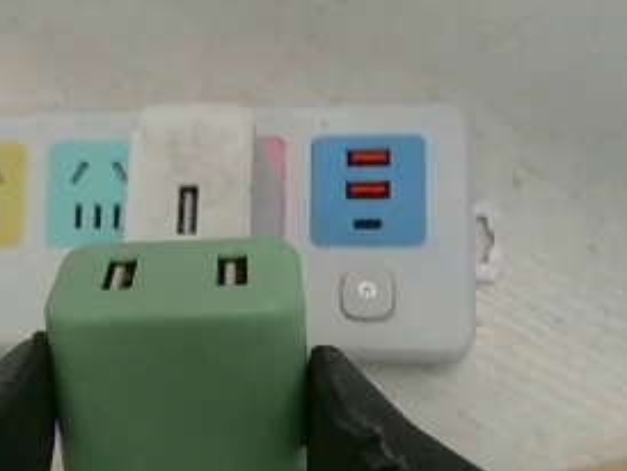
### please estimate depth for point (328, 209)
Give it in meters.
0.27

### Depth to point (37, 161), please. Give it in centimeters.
28

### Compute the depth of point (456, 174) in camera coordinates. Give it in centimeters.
27

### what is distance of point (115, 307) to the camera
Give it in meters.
0.13

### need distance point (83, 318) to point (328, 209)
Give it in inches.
6

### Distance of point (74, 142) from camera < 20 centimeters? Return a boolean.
false

